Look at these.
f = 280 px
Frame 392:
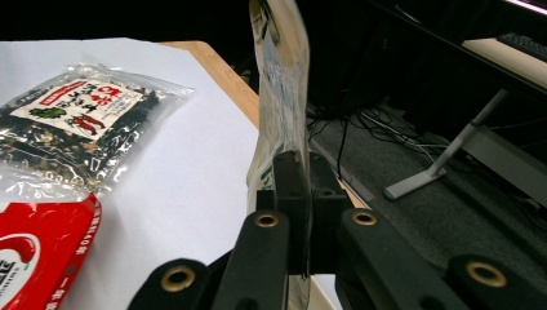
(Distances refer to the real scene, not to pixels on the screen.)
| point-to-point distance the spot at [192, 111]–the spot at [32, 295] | 30.2cm |
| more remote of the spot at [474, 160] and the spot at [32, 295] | The spot at [474, 160] |
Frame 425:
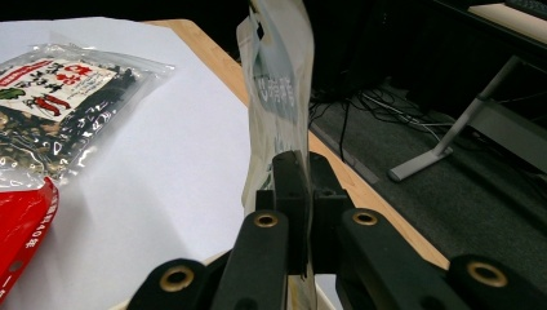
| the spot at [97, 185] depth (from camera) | 27.8cm |
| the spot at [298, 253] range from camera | 7.9cm |
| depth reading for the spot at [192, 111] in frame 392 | 45.2cm |
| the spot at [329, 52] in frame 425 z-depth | 148.9cm |
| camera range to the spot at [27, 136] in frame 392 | 31.1cm |
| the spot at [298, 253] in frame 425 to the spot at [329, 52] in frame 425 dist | 155.0cm |
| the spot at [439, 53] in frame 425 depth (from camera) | 165.3cm |
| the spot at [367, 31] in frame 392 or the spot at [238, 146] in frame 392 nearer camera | The spot at [238, 146] in frame 392 |
